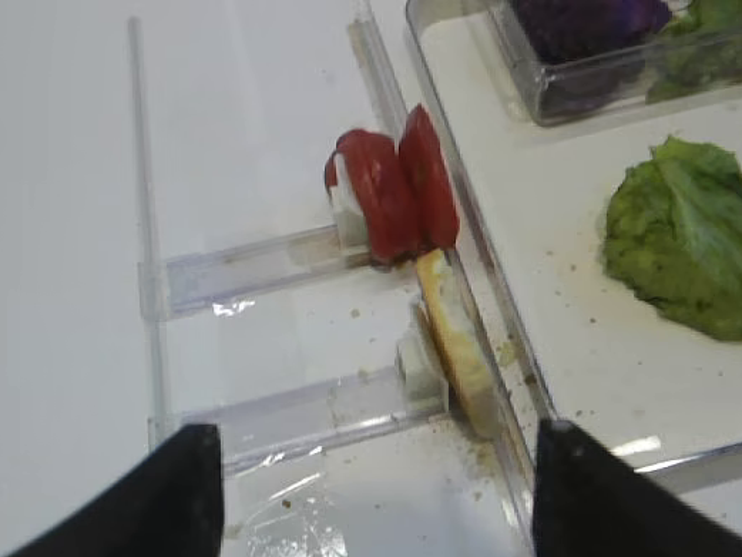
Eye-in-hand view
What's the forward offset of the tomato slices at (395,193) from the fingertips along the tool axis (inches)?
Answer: about 10.4 in
